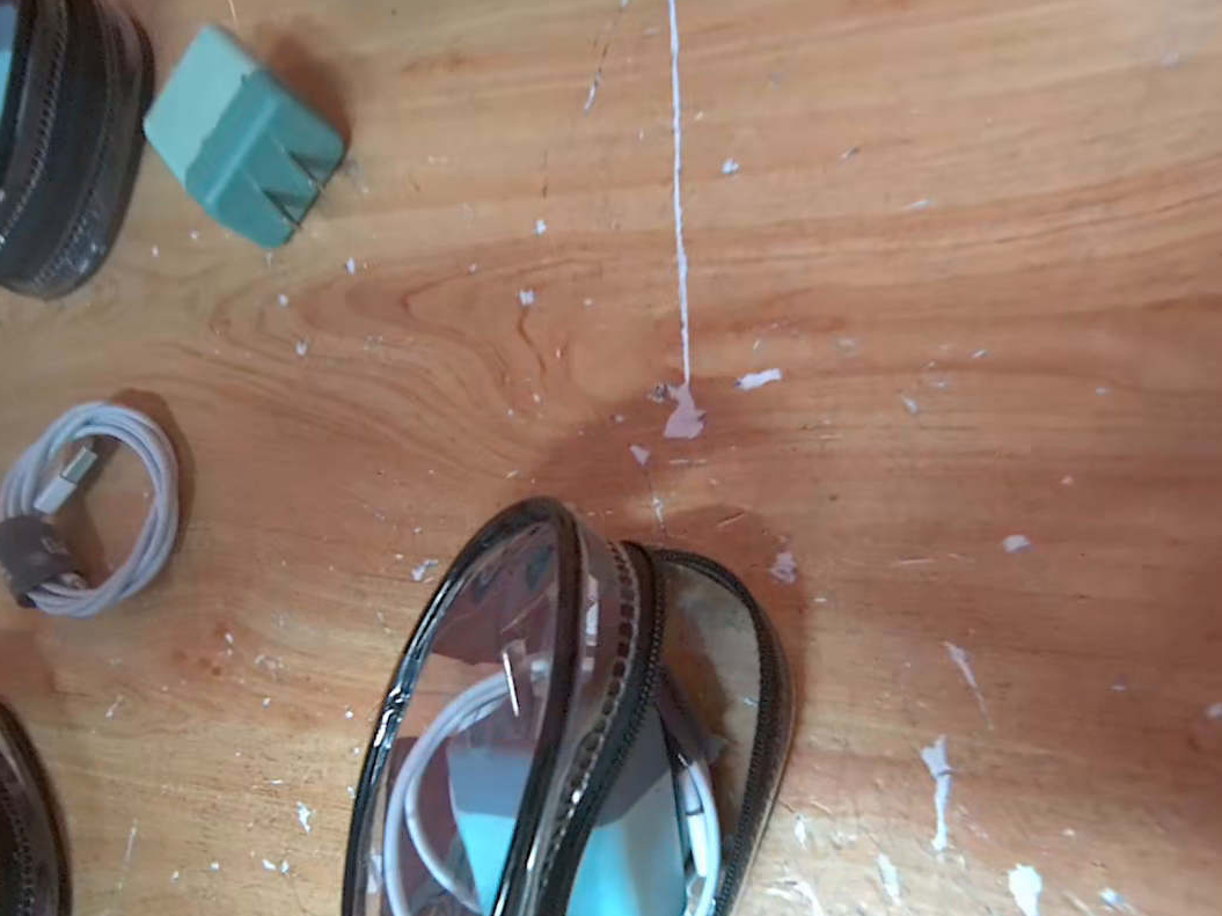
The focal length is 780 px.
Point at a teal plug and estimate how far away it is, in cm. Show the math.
Location: (243, 144)
Edges: (190, 195), (286, 88)
Span in pixels = sqrt((286 - 190)^2 + (195 - 88)^2) = 144 px
True span ≈ 4.0 cm
Distance from the camera = focal length * true span / span in pixels = 780 * 4.0 / 144 = 21.7 cm
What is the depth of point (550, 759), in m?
0.126
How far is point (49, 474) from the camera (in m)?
0.259
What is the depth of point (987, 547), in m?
0.167
